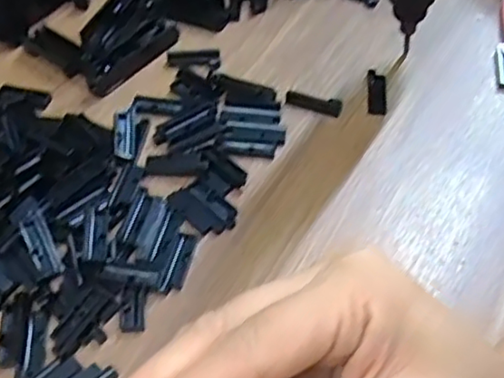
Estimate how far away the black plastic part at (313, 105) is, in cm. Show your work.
Endpoints: (284, 99), (342, 109)
Physical span ≈ 3.5 cm
Apparent span = √((342 − 284)² + (109 − 99)²) = 59 px
Focal length ≈ 630 px
Distance from the camera = focal length × physical span / apparent span = 630 × 3.5 / 59 = 37.4 cm
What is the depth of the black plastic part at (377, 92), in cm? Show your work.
Endpoints: (375, 70), (376, 116)
Physical span ≈ 2.8 cm
Apparent span = √((376 − 375)² + (116 − 70)²) = 46 px
Distance from the camera = focal length × physical span / apparent span = 630 × 2.8 / 46 = 38.3 cm
